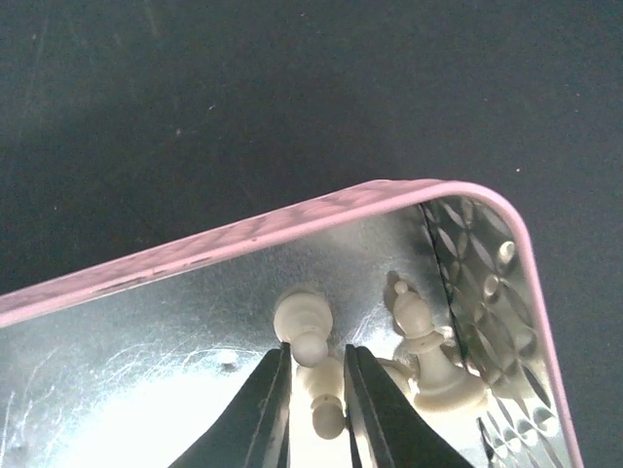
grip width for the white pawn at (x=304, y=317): 16 mm
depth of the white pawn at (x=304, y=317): 103 mm
